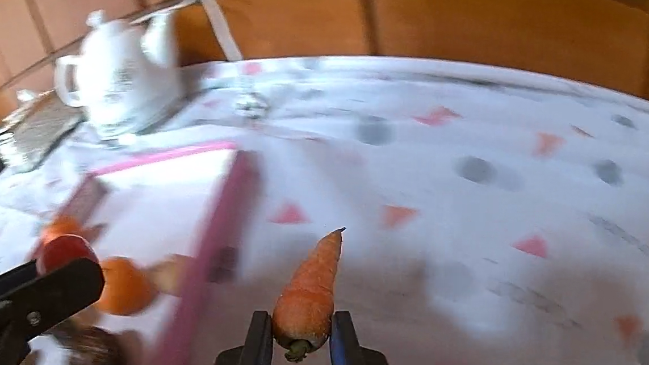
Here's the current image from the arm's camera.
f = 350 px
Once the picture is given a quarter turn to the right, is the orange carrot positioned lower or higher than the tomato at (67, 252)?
lower

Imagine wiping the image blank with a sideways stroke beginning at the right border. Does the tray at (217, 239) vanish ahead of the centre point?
no

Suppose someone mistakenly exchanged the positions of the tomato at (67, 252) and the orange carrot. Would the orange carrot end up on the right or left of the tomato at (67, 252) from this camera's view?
left

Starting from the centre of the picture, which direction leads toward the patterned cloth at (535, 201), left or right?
right

